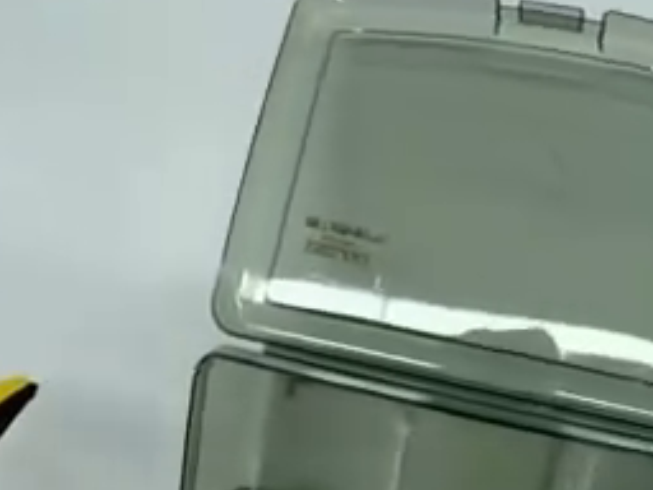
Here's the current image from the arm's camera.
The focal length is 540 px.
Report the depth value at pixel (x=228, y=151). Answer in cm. About 20.3 cm
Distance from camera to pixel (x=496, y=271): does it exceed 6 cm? Yes
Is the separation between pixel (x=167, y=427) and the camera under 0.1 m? No
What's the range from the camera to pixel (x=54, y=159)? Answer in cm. About 23.8 cm
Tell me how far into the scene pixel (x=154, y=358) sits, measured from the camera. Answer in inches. About 8.0 in
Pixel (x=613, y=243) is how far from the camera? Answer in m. About 0.131 m
